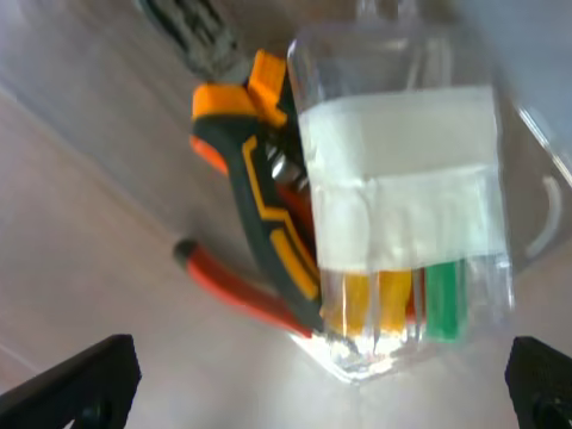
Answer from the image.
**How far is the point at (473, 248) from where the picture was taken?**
Looks like 12.0 cm.

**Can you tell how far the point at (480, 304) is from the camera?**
Close to 12.7 cm.

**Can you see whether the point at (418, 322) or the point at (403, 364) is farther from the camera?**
The more distant is the point at (403, 364).

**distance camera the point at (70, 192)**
Approximately 20.0 cm.

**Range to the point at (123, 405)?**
Maybe 9.3 cm.

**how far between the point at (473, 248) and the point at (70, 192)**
approx 18.6 cm

